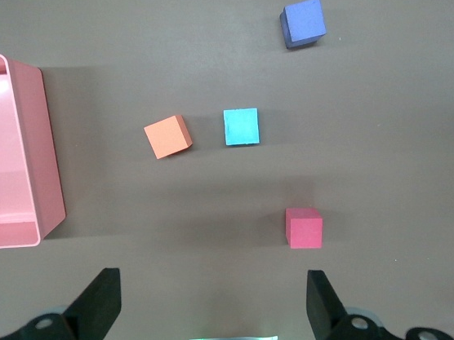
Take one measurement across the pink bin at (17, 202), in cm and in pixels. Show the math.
Real size ~ 31.6 cm
Edge pixels: (18, 62), (18, 246)
Apparent size = 246 - 62 = 184 px
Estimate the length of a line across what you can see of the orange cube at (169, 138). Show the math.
Real size ~ 5.8 cm
Edge pixels: (162, 120), (174, 152)
Apparent size = sqrt((174 - 162)**2 + (152 - 120)**2) = 34 px
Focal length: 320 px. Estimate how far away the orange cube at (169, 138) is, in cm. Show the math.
Distance = focal length * real size / apparent size = 320 * 5.8 / 34 = 54.6 cm
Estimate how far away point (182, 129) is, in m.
0.56
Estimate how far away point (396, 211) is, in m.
0.64
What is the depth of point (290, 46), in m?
0.56
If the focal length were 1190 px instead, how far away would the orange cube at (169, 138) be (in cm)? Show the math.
Distance = focal length * real size / apparent size = 1190 * 5.8 / 34 = 203.0 cm
